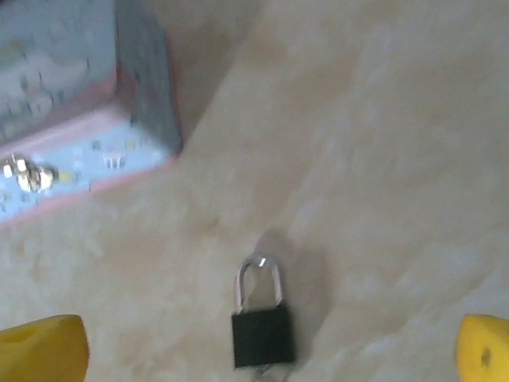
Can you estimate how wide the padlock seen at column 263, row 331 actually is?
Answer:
The breadth of the padlock seen at column 263, row 331 is about 2.8 centimeters.
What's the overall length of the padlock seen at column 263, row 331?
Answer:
A ruler laid along the padlock seen at column 263, row 331 would read about 6.0 centimeters.
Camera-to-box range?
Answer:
The z-distance from the camera to the box is 23.9 centimeters.
